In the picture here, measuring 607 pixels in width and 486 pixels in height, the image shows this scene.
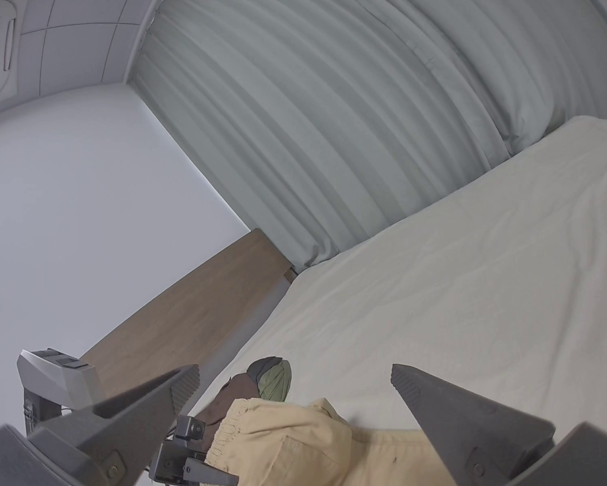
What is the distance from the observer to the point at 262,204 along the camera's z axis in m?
1.439

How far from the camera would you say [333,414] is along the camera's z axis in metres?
0.221

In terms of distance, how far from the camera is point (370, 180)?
1100 mm

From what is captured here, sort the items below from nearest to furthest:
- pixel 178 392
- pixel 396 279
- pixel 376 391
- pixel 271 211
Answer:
pixel 178 392
pixel 376 391
pixel 396 279
pixel 271 211

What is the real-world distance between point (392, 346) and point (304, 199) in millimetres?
1043

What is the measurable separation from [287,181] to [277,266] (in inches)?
23.42

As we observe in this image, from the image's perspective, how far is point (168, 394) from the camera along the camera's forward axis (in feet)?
0.187

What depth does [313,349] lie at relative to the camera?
59.2cm

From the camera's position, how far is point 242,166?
1.352 m

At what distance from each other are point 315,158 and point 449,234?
2.622 feet

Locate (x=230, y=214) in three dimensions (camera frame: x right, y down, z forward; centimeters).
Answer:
(-55.0, -22.3, 154.0)

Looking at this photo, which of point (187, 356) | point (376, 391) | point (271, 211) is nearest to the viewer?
point (376, 391)

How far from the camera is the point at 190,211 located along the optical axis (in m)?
1.314

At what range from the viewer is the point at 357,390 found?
0.353m

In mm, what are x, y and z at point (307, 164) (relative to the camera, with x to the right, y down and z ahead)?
(28, -459, 1200)

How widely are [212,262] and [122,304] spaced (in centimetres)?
55.2

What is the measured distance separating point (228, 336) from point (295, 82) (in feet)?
4.623

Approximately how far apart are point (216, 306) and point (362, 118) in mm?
1243

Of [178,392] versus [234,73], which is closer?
[178,392]

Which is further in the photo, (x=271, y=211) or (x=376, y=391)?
(x=271, y=211)

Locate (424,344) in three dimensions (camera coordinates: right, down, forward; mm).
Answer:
(238, 191, 348)

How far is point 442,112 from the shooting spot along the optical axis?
81.4 cm

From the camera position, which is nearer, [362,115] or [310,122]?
[362,115]
